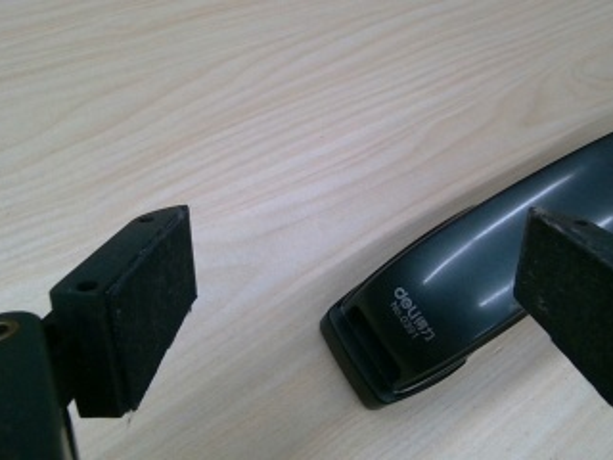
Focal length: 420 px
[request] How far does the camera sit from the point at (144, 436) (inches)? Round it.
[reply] 6 in.
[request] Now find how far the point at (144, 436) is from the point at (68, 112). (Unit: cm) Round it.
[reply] 17 cm.
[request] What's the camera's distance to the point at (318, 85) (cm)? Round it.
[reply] 26 cm.
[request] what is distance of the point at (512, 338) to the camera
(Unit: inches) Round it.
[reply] 8 in.
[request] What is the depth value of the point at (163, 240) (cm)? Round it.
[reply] 9 cm.
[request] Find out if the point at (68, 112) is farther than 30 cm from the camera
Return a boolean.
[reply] False
